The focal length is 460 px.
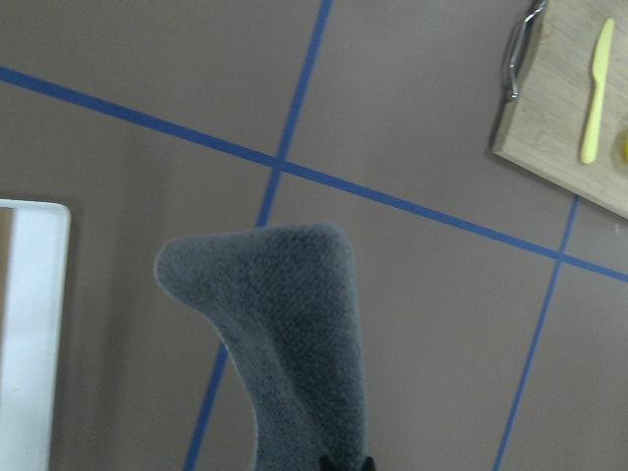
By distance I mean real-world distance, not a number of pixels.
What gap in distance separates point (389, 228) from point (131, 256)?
0.25 metres

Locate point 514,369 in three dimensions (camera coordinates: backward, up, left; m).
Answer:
(-0.577, -0.166, -0.253)

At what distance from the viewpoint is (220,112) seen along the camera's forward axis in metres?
0.40

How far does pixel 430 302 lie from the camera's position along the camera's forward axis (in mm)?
512

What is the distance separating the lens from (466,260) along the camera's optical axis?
52.5 cm

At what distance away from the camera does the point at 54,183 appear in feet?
1.16

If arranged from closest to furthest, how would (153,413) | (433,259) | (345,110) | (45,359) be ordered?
(45,359), (153,413), (345,110), (433,259)

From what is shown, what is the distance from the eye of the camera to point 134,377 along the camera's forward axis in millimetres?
395

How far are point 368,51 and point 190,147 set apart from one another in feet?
0.65

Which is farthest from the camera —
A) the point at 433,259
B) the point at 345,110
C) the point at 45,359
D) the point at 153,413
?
the point at 433,259

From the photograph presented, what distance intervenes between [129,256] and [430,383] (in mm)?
357

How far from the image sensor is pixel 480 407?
0.56 meters

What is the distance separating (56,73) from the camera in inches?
13.55

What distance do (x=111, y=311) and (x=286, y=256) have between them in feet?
1.00

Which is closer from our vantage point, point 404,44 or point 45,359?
point 45,359

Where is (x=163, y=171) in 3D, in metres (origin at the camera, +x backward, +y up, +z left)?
(-0.383, 0.056, 0.127)

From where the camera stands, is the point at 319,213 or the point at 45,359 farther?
the point at 319,213

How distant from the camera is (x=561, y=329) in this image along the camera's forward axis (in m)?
0.60

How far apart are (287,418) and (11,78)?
33.5cm

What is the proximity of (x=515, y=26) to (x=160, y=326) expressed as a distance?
49.0cm

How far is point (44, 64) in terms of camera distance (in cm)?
34.1

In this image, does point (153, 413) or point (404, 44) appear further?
point (404, 44)

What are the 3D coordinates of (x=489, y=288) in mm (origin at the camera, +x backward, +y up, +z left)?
(-544, -61, -208)
